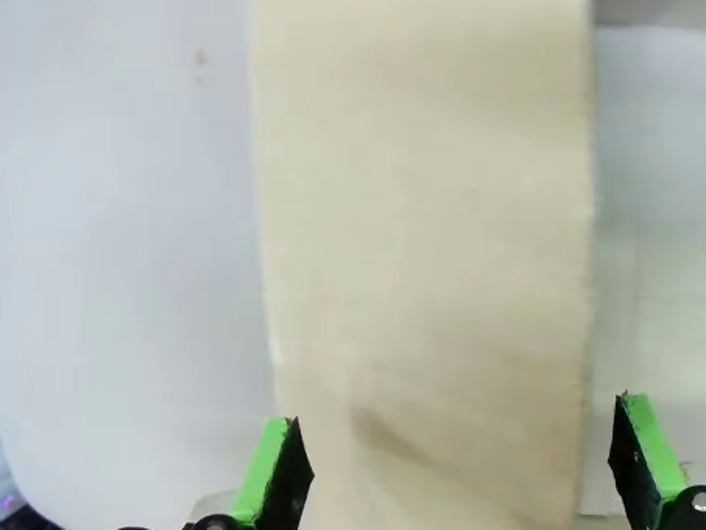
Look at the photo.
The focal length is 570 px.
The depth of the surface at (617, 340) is 245 millimetres.
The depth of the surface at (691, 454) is 241 millimetres.
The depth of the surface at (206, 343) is 344 millimetres.
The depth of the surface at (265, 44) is 170 millimetres.
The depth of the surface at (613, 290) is 241 millimetres.
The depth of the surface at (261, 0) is 168 millimetres.
